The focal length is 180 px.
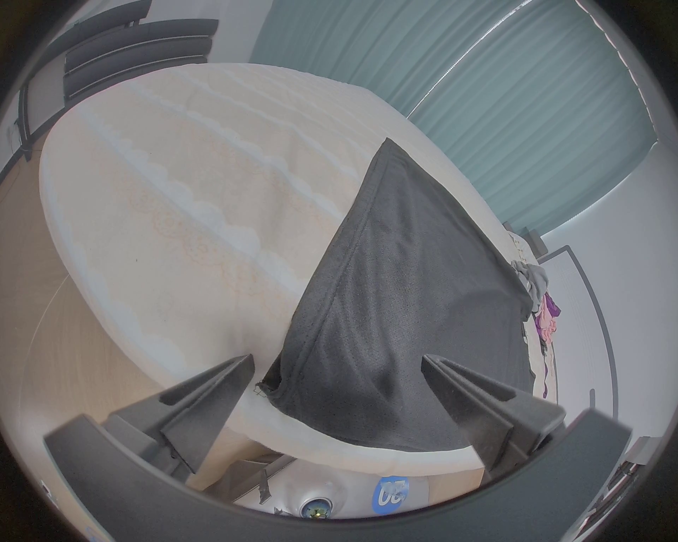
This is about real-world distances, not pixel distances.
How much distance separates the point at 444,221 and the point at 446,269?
108 mm

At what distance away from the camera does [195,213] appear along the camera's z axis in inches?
3.55

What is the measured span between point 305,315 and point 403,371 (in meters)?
0.082

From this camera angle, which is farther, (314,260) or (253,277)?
(314,260)

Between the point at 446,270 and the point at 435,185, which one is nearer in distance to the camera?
the point at 446,270

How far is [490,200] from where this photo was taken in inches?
52.04

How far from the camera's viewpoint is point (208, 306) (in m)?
0.079

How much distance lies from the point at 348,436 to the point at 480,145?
1.835 meters

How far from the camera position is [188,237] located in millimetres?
84

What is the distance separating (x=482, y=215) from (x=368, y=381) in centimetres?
82.0

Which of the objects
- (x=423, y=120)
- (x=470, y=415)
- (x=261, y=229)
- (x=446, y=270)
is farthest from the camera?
(x=423, y=120)

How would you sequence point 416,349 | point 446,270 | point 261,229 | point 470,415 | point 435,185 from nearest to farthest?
point 470,415 → point 261,229 → point 416,349 → point 446,270 → point 435,185

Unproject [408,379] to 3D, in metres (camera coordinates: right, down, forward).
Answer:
(0.051, 0.079, 0.116)

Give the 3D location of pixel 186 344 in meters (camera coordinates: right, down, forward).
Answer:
(-0.072, 0.035, 0.067)

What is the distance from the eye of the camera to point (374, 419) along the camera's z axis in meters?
0.093

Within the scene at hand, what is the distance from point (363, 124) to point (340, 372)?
0.442m

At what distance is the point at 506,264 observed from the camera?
1.209ft

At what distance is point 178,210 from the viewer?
0.085 m

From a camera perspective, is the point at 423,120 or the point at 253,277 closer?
the point at 253,277

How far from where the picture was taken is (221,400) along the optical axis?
0.186 ft

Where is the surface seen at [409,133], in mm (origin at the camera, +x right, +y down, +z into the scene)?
(272, -532, 577)

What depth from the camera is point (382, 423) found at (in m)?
0.094

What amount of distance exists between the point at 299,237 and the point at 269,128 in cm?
14.2
